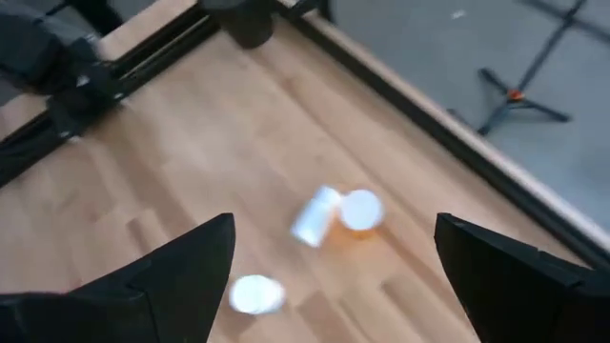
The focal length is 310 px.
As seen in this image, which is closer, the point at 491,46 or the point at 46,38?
the point at 46,38

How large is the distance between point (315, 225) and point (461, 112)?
1229mm

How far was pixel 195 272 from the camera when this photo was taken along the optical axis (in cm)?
7.6

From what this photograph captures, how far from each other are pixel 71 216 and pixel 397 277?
49.1cm

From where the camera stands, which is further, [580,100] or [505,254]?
[580,100]

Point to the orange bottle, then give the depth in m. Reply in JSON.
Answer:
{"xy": [360, 210], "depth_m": 0.330}

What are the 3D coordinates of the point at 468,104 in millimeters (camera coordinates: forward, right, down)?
(1362, 697, -297)

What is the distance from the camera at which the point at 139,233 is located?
442mm

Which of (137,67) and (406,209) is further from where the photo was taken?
(137,67)

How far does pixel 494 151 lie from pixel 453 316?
205 mm

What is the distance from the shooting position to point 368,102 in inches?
17.97

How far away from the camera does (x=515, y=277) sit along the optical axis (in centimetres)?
7.2

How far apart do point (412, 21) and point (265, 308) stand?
1687mm

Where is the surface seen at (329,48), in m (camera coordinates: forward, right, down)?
(0.503, 0.030, -0.201)

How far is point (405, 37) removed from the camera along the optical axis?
1576 millimetres

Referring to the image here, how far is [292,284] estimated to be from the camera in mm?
377

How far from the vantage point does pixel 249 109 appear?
1.618 feet

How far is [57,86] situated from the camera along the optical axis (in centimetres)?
47.7
